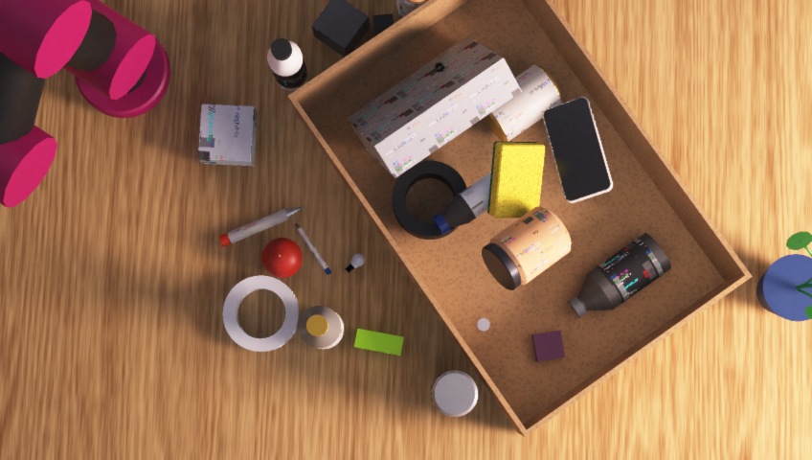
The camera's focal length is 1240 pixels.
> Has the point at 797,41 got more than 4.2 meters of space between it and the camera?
No.
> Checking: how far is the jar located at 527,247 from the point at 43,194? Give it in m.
Approximately 0.76 meters.
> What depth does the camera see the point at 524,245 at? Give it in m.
Approximately 1.74 meters.
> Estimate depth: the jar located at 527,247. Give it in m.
Approximately 1.74 meters.
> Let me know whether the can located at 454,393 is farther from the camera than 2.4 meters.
No.
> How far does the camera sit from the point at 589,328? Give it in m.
Approximately 1.89 meters.
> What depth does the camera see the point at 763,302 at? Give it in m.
Approximately 1.85 meters.
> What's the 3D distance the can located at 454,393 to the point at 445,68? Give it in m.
Approximately 0.48 meters.
